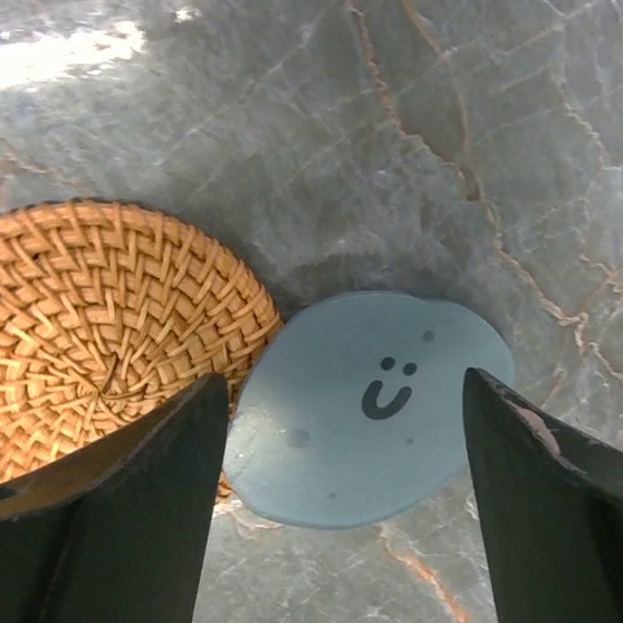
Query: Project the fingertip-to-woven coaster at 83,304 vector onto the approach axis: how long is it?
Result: Approximately 0.6 cm
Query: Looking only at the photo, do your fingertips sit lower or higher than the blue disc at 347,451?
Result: Higher
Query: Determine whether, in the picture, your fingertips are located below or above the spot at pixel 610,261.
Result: Below
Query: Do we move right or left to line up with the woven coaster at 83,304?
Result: Left
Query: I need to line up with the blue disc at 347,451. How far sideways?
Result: 0.1 cm right
